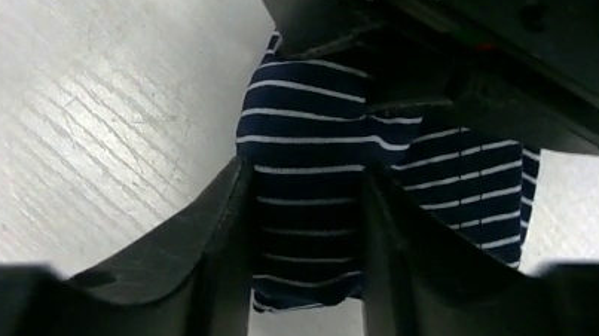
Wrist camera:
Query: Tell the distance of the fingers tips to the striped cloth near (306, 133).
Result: 0.014 m in a straight line.
